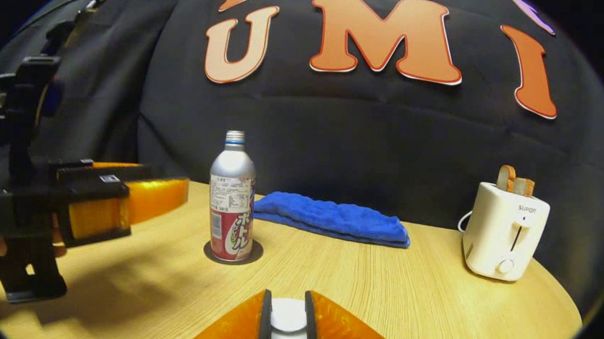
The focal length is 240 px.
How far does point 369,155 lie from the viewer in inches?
21.14

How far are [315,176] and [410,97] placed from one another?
13.09 inches

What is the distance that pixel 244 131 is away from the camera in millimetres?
657

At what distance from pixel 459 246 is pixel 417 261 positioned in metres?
0.16

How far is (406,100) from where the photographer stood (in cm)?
47.0

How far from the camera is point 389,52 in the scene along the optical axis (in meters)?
0.46

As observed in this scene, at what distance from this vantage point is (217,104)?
681mm

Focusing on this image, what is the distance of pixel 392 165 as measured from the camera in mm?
519

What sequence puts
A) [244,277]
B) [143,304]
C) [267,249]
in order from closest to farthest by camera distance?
[143,304] → [244,277] → [267,249]

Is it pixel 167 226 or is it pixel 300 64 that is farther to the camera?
pixel 300 64

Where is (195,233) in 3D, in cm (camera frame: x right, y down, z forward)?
(-19.7, 13.0, 37.6)

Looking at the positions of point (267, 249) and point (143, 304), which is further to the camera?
point (267, 249)

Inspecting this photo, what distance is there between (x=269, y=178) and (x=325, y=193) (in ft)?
0.56

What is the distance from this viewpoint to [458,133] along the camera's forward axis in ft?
1.41

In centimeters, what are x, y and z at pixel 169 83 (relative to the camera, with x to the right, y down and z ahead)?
(-50.9, -40.8, 74.4)

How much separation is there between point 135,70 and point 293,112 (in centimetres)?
74.6

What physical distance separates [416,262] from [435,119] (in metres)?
0.35

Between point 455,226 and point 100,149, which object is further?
point 100,149

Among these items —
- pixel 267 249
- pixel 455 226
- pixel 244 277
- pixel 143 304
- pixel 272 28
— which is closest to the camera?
pixel 143 304

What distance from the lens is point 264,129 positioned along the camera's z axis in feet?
2.08

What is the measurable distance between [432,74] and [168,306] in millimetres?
659

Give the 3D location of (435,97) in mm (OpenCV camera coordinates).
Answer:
(302, -193, 436)

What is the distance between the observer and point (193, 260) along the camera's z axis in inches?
11.19
